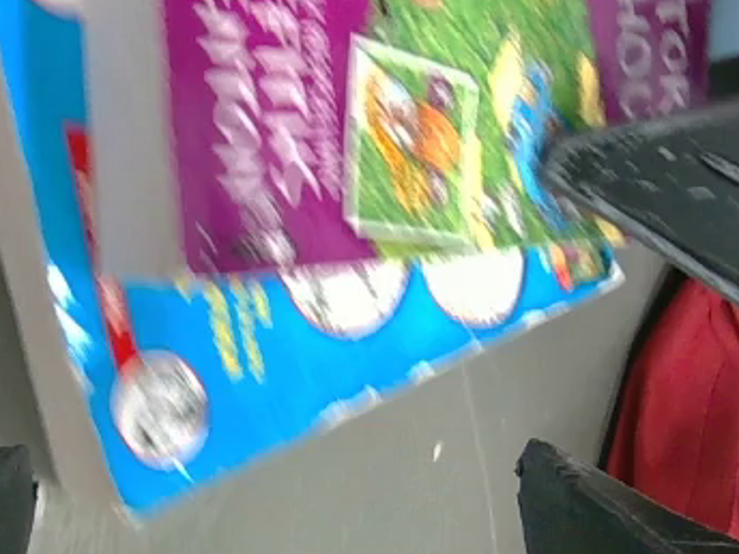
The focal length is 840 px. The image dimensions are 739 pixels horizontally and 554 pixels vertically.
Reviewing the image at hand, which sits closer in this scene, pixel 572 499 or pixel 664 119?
pixel 572 499

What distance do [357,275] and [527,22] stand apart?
7.1 centimetres

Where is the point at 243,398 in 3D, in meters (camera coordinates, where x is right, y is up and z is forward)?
(-0.028, -0.027, 0.184)

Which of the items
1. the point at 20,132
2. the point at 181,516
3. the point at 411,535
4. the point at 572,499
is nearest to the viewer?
the point at 572,499

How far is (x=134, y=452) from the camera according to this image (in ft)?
0.536

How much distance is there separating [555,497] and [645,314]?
260 mm

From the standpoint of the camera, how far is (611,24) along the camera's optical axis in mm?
234

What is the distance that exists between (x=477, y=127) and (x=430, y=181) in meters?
0.020

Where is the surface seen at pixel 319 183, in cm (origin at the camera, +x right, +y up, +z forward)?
(-1.0, 1.8, 16.4)

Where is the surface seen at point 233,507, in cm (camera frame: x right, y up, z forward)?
(-3.7, -6.3, 22.1)

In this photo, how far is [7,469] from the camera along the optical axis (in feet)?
0.416

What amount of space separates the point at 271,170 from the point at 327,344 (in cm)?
6.0

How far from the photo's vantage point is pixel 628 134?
21.3cm

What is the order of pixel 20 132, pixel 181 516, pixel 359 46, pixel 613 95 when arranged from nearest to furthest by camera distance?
pixel 20 132 < pixel 359 46 < pixel 181 516 < pixel 613 95

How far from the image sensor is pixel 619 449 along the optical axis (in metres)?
0.354

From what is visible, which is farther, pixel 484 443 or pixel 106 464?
pixel 484 443

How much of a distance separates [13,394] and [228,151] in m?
0.075

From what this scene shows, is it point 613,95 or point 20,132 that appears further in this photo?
point 613,95

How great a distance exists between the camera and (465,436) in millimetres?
291

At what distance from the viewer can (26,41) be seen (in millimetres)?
146

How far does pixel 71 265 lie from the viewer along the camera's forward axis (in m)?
0.153

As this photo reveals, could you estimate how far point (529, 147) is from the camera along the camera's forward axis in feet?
0.697
